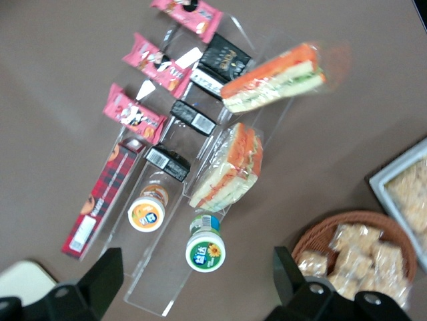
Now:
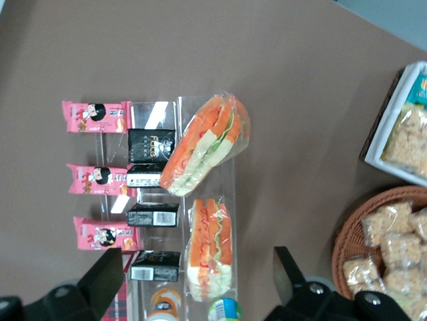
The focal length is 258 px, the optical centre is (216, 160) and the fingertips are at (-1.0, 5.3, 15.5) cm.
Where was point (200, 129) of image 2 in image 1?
[297, 58]
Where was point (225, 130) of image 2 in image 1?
[320, 68]
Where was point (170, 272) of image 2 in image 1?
[181, 171]
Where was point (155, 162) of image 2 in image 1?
[220, 75]
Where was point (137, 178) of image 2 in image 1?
[201, 77]
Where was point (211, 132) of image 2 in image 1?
[310, 63]
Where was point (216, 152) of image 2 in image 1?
[300, 84]
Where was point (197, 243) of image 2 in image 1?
[235, 150]
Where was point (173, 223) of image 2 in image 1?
[208, 132]
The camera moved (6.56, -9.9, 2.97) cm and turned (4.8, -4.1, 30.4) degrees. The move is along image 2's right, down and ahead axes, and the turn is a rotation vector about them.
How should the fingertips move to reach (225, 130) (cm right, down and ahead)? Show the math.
Match in image 1: (320, 68)
Lens distortion: small
Without the rotation = (320, 68) rotated by (-4.8, 4.1, -30.4) degrees = (282, 45)
Parallax in y = 45 - 130 = -85 px
Pixels from centre = 45 - 160 = -115 px
Depth = (focal length * move down - pixels from centre * move ahead) / parallax = (258 * (-9.9) - (-115) * 2.97) / (-85) = (-2554.2 - (-341.55)) / (-85) = -2212.65 / (-85) = 26.0 cm
Right of the camera = (x - centre x) * depth / focal length = (225 - 216) * 26.0 / 258 = 0.9 cm
Down from the camera = (y - centre y) * depth / focal length = (130 - 160) * 26.0 / 258 = -3.0 cm
Offset = (right, down, depth) - fingertips = (0.9, -3.0, 26.0) - (-1.0, 5.3, 15.5) = (1.9, -8.3, 10.5) cm
Would closing now pinch that exact spot? no
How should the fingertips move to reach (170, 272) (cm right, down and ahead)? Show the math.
Match in image 1: (181, 171)
Lens distortion: small
Without the rotation = (181, 171) rotated by (-4.8, 4.1, -30.4) degrees = (215, 203)
Parallax in y = 203 - 272 = -69 px
Pixels from centre = 203 - 160 = 43 px
Depth = (focal length * move down - pixels from centre * move ahead) / parallax = (258 * (-9.9) - 43 * 2.97) / (-69) = (-2554.2 - 127.71) / (-69) = -2681.91 / (-69) = 38.9 cm
Right of the camera = (x - centre x) * depth / focal length = (170 - 216) * 38.9 / 258 = -6.9 cm
Down from the camera = (y - centre y) * depth / focal length = (272 - 160) * 38.9 / 258 = 16.9 cm
Offset = (right, down, depth) - fingertips = (-6.9, 16.9, 38.9) - (-1.0, 5.3, 15.5) = (-5.9, 11.6, 23.4) cm
Would closing now pinch that exact spot? no
